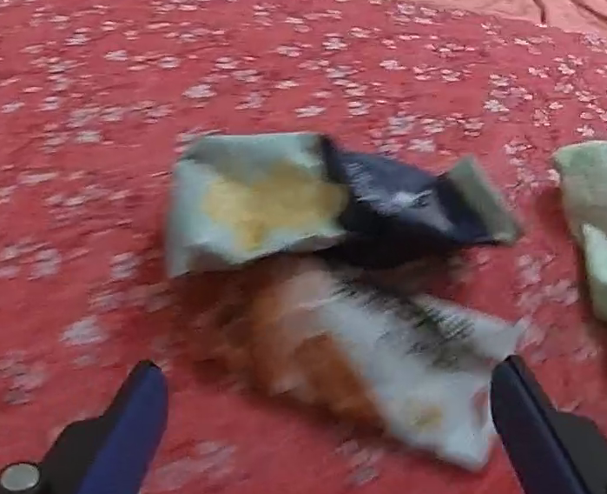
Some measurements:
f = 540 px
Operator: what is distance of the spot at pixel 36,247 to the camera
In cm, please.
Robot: 17.4 cm
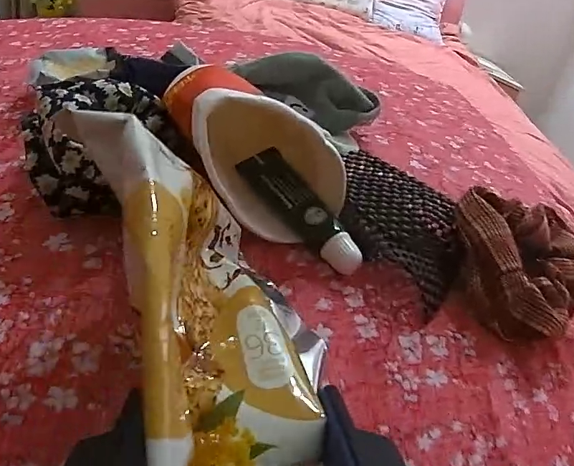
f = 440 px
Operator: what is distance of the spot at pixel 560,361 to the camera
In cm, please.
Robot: 19.9 cm
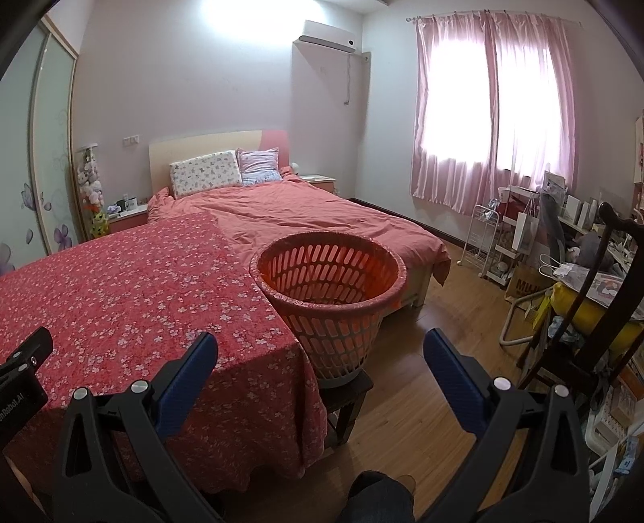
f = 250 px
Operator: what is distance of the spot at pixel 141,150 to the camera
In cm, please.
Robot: 166.7 cm
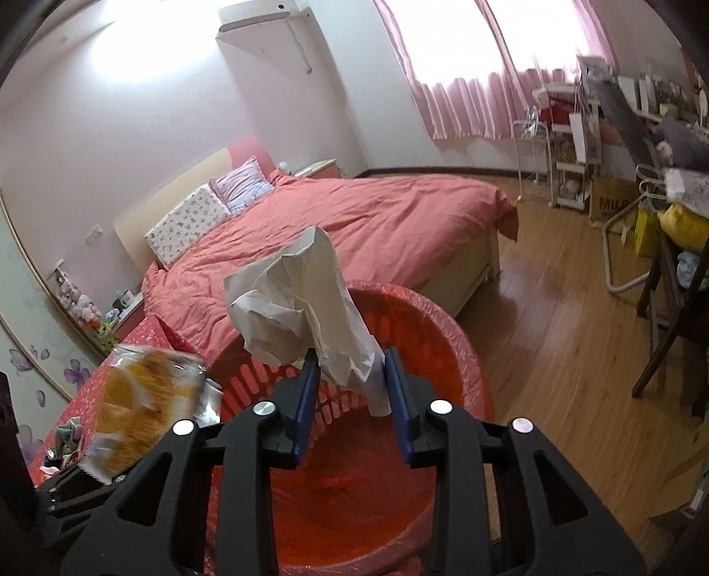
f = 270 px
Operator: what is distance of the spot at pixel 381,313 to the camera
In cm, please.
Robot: 25.5 cm
